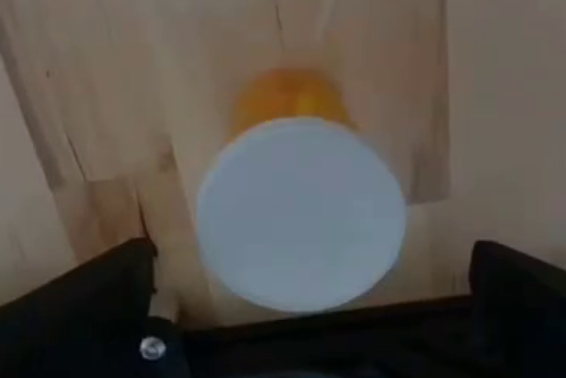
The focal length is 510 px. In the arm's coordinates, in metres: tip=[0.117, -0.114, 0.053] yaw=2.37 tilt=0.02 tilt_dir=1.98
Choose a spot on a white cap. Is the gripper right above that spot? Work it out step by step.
White cap: pixel (301, 213)
Spot straight below the gripper: (318, 247)
Offset right in the image ≈ -0.004 m
Offset up in the image ≈ 0.009 m
Image right, in the arm's axes = (cos(yaw), sin(yaw)) = (cos(2.37), sin(2.37)) = (-0.717, 0.697)
Image up, in the arm's axes = (-sin(yaw), cos(yaw)) = (-0.697, -0.717)
Move = offset right × image right + offset up × image up = -0.004 × (-0.717, 0.697) + 0.009 × (-0.697, -0.717) = (-0.003, -0.009) m
New position = tip + move = (0.117, -0.114) + (-0.003, -0.009) = (0.114, -0.123) m
Length of the move = √((-0.003)² + (-0.009)²) = 0.009 m
Lined up (within 0.02 m)? 0.009 < 0.02, so yes
